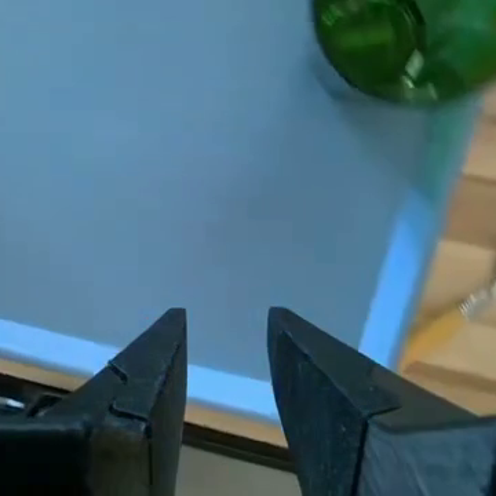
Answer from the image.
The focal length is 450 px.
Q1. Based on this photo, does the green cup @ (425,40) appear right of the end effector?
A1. yes

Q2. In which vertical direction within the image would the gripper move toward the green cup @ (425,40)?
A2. up

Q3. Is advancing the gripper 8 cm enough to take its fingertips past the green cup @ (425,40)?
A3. no

